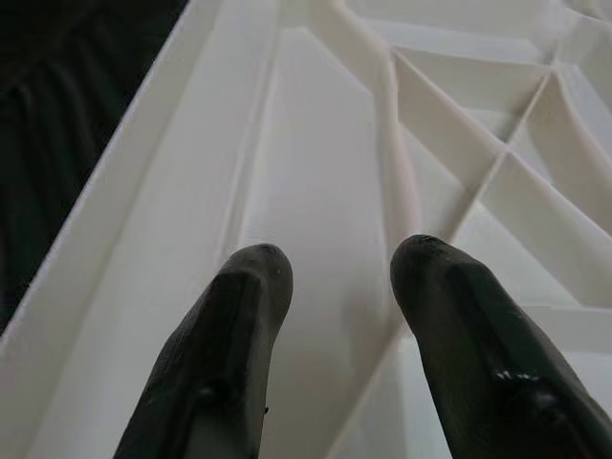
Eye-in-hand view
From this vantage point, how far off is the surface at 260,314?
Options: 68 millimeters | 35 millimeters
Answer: 68 millimeters
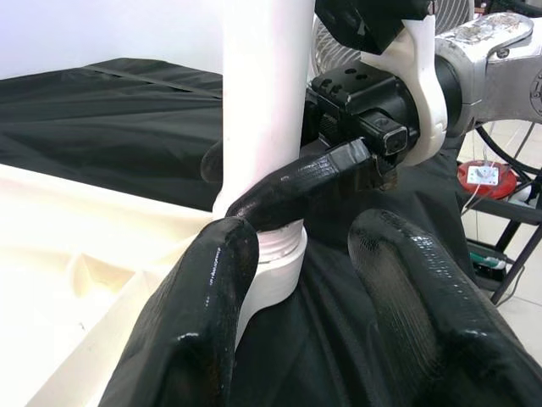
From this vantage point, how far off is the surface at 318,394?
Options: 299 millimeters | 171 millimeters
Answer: 171 millimeters
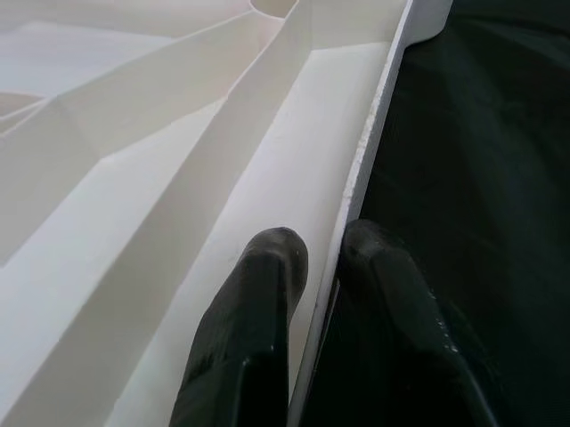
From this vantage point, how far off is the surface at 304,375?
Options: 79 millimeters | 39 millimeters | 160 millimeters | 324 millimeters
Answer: 79 millimeters
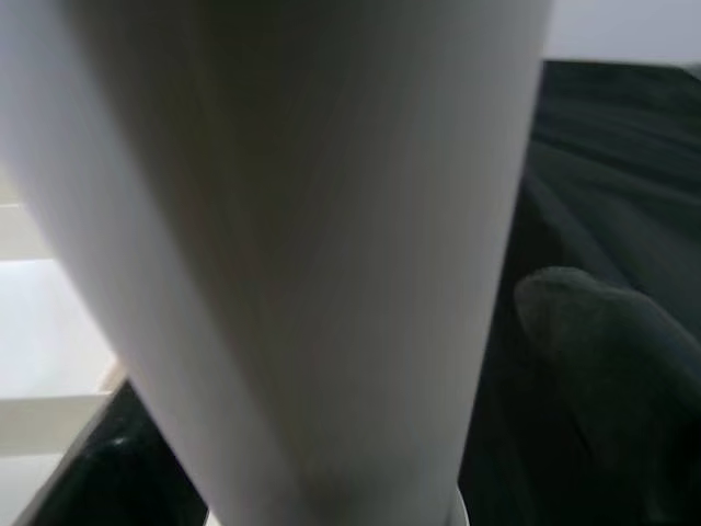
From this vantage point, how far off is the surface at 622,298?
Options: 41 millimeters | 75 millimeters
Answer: 75 millimeters
